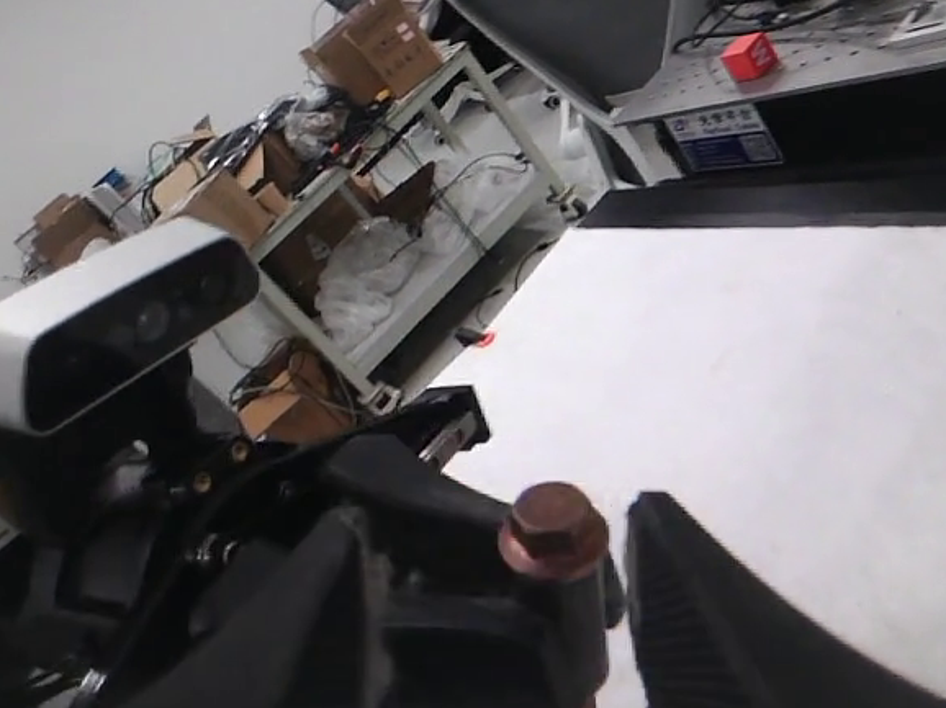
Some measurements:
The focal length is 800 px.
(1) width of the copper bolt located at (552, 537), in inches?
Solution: Probably around 0.8 in.
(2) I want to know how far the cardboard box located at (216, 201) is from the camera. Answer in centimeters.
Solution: 258.6 cm.
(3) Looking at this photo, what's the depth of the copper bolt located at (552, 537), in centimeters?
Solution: About 15.2 cm.
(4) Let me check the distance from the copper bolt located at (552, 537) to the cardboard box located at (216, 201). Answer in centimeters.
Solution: approx 262.2 cm
